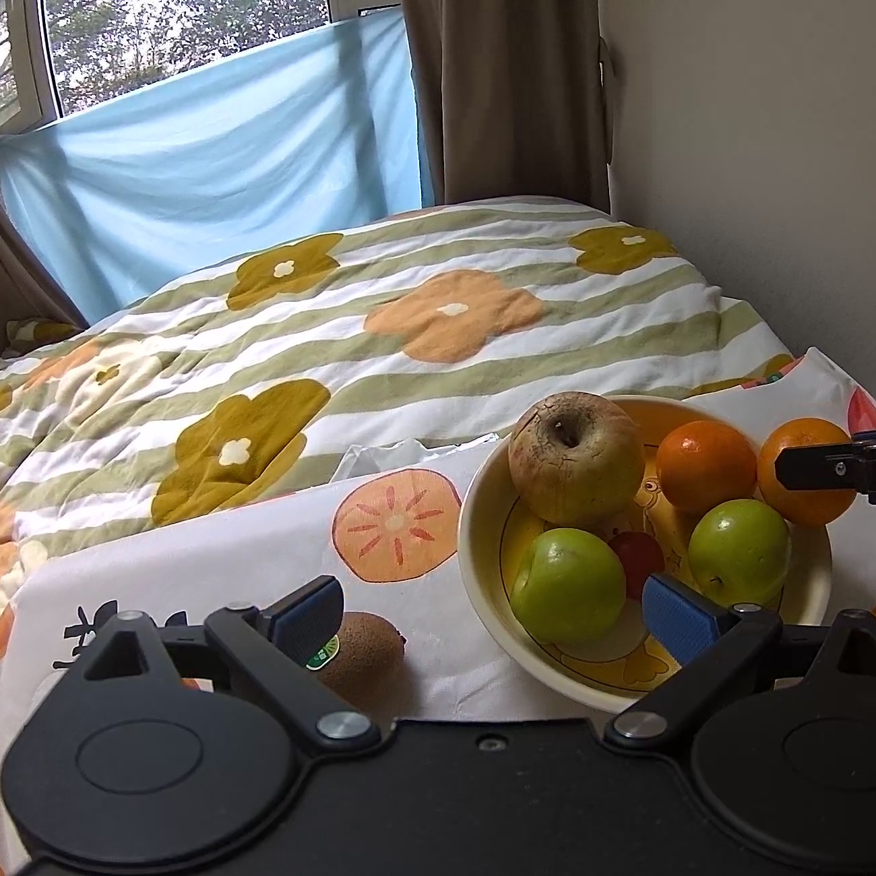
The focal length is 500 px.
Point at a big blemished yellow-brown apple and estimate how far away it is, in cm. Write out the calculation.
Pixel: (576, 458)
Edges: (509, 459), (643, 459)
Size in the image = 643 - 509 = 134 px
Real size ≈ 6.9 cm
Distance = focal length · real size / size in the image = 500 · 6.9 / 134 = 25.7 cm
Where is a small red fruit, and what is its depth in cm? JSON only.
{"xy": [635, 554], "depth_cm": 24.0}
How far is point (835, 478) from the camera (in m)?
0.164
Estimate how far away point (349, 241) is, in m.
1.019
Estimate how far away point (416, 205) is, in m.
1.387
